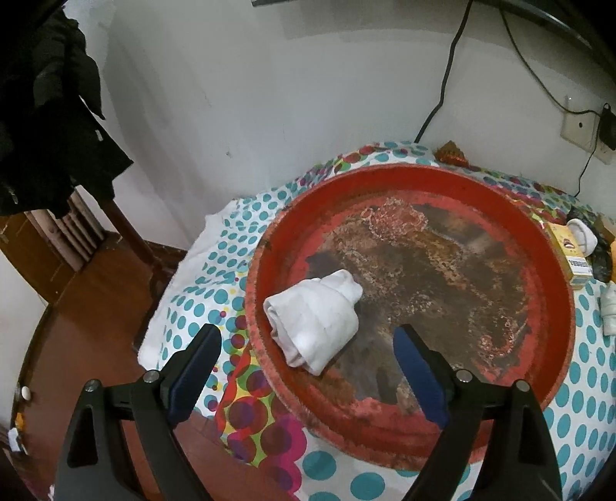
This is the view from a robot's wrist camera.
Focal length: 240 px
How broad is the white cloth at (313, 317), in centimeters? A rough figure will do. Return JSON. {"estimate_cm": 6}
The red round tray at (443, 256) or the white cloth at (313, 317): which one is nearer the camera? Return JSON. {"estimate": "white cloth"}
